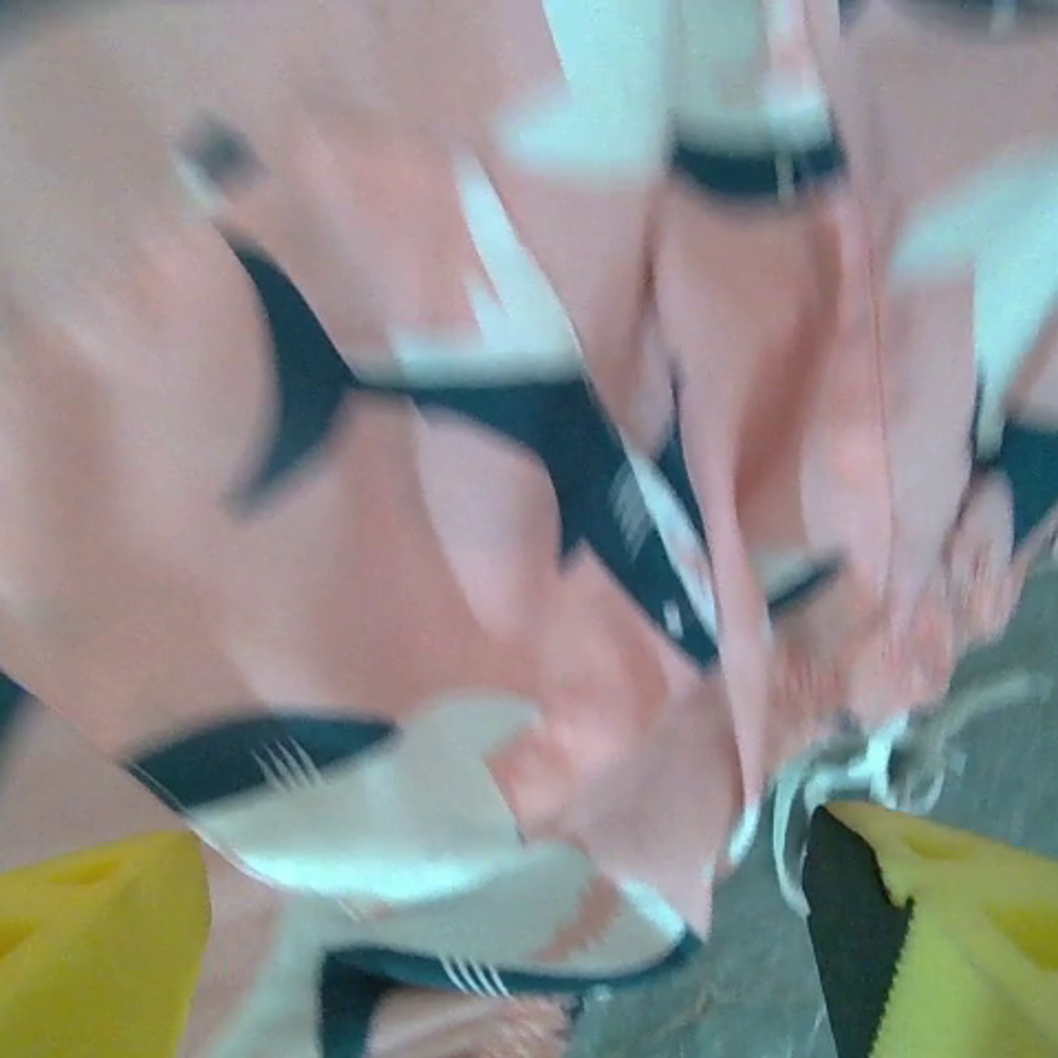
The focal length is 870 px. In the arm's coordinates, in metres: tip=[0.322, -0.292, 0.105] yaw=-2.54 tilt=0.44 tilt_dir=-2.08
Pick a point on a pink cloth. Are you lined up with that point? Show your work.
Pink cloth: at (459, 441)
Spot straight below the gripper: (329, 599)
Gap right in the image ≈ 0.028 m
Gap up in the image ≈ 0.030 m
Image right, in the arm's axes = (cos(yaw), sin(yaw)) = (cos(-2.54), sin(-2.54)) = (-0.824, -0.566)
Image up, in the arm's axes = (-sin(yaw), cos(yaw)) = (0.566, -0.824)
Move = gap right × image right + gap up × image up = 0.028 × (-0.824, -0.566) + 0.030 × (0.566, -0.824) = (-0.006, -0.041) m
New position = tip + move = (0.322, -0.292) + (-0.006, -0.041) = (0.316, -0.333) m
Length of the move = √((-0.006)² + (-0.041)²) = 0.041 m
Lined up (within 0.02 m)? 0.041 ≥ 0.02, so no
